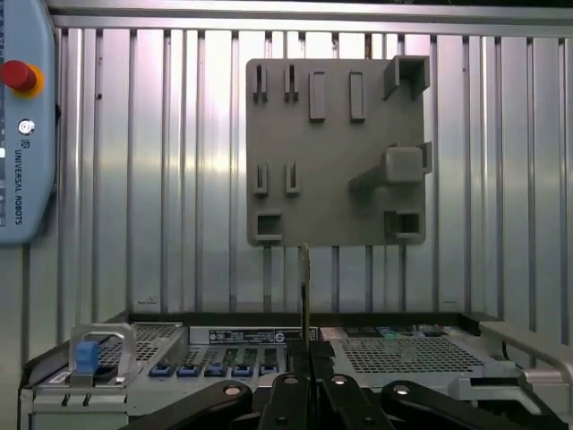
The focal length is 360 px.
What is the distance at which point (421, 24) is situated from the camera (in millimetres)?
425

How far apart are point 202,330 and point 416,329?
23.4 cm

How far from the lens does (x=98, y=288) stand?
1.335 feet

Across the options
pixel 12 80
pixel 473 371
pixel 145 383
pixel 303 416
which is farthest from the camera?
pixel 12 80

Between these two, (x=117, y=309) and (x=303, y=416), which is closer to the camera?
(x=303, y=416)

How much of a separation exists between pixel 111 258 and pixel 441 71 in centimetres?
45.0

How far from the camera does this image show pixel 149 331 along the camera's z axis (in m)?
0.371

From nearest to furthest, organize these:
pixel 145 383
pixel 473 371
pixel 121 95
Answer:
pixel 145 383 → pixel 473 371 → pixel 121 95

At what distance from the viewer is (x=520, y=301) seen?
16.51 inches

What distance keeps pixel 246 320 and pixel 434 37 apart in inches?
15.90

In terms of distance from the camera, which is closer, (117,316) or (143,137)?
(117,316)

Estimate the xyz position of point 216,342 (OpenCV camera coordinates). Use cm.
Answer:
(-7.6, 13.5, 39.1)

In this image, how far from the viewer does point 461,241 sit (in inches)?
16.54

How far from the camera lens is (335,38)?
42.8 centimetres

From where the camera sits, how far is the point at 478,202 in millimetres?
422

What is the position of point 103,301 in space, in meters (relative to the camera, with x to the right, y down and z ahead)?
(-0.210, 0.094, 0.407)

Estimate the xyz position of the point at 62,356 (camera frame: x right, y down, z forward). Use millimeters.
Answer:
(-170, 104, 268)

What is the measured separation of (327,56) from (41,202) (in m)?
0.359

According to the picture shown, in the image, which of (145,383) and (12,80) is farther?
(12,80)

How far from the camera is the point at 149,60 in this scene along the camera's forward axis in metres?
0.414

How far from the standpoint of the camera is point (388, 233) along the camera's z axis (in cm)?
40.9

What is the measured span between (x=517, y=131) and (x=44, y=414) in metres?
0.539

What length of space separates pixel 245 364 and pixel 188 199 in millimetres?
194
